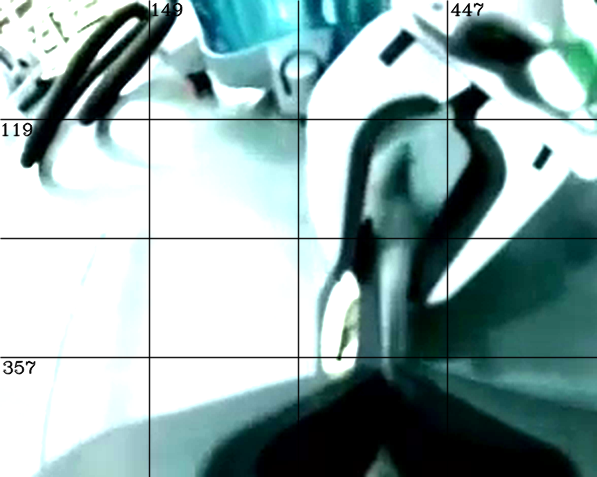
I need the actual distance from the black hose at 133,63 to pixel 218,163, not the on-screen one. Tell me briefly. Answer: Straight-line distance, the black hose at 133,63 to pixel 218,163: 27.2 centimetres.
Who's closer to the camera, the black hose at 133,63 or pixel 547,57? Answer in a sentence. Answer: The black hose at 133,63 and pixel 547,57 differ in depth, and the closer of them is pixel 547,57.
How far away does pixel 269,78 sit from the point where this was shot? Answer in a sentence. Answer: Seen from the camera, pixel 269,78 lies at a depth of 31.9 centimetres.
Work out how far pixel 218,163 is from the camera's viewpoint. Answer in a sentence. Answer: Relative to the camera, pixel 218,163 sits at a depth of 36.0 centimetres.
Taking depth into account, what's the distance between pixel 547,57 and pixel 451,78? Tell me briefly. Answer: The distance of pixel 547,57 from pixel 451,78 is about 3.9 centimetres.
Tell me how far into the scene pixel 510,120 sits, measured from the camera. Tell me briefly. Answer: Along the camera's viewing axis, pixel 510,120 is 9.8 centimetres out.
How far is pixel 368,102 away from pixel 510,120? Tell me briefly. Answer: The distance from pixel 368,102 to pixel 510,120 is 5.9 centimetres.
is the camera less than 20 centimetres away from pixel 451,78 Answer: yes
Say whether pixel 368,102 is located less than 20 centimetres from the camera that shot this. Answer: yes
